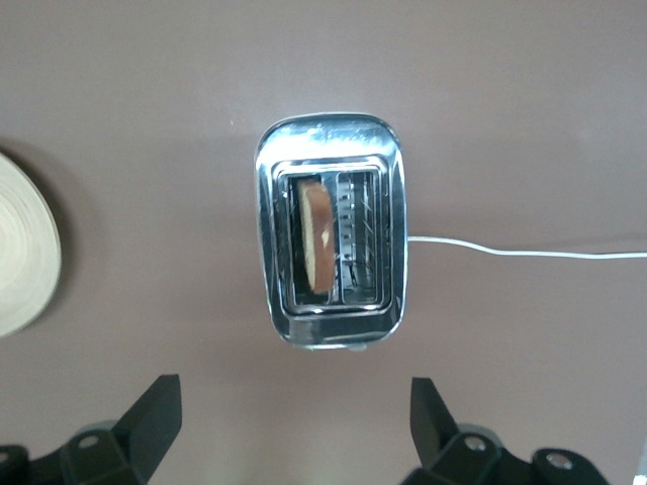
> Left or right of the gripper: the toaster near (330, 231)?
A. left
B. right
B. right
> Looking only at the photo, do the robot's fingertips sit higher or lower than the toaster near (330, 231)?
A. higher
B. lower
B. lower
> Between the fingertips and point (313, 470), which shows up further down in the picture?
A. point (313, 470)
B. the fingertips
A. point (313, 470)
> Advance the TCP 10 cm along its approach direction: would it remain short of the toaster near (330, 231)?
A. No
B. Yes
B. Yes
